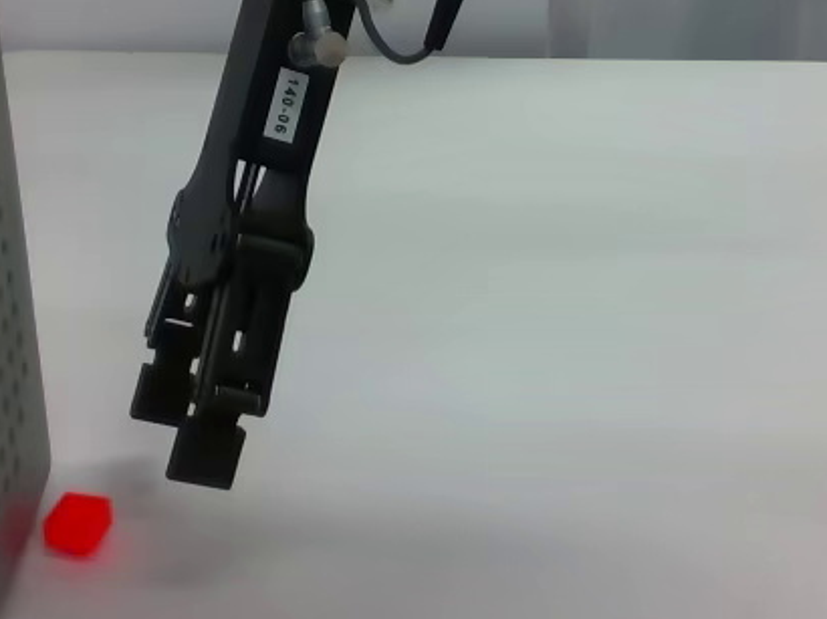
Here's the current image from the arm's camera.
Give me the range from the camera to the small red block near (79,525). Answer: 14.9 in from the camera.
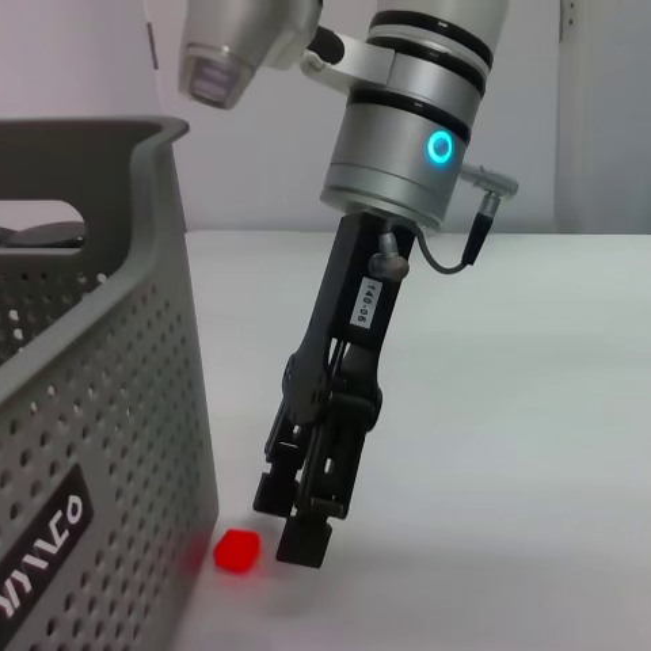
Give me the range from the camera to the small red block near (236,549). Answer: 14.9 in from the camera.
